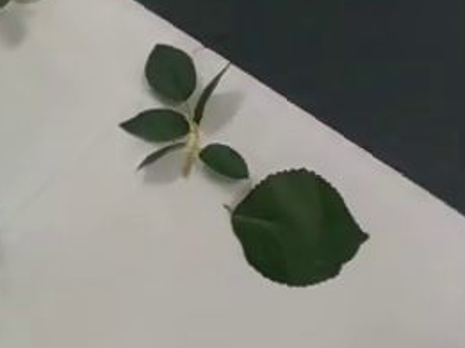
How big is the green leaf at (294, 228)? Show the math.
Actual span ≈ 9.2 cm
Edge pixels: (254, 187), (338, 272)
Span in the image = √((338 − 254)² + (272 − 187)²) = 120 px
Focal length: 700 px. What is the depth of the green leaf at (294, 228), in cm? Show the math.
Depth = focal length × actual span / span in the image = 700 × 9.2 / 120 = 53.7 cm
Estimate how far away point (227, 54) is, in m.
1.615
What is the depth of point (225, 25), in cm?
165.7
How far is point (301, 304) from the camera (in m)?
0.524
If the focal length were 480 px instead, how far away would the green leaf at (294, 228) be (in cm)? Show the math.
Depth = focal length × actual span / span in the image = 480 × 9.2 / 120 = 36.8 cm
